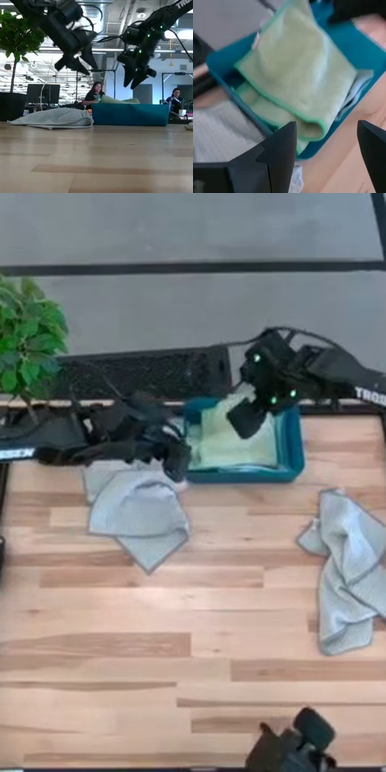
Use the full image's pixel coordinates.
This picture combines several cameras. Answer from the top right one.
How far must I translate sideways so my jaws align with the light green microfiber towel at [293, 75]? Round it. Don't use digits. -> left: three centimetres
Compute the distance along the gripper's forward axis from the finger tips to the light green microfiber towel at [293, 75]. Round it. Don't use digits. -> fifteen centimetres
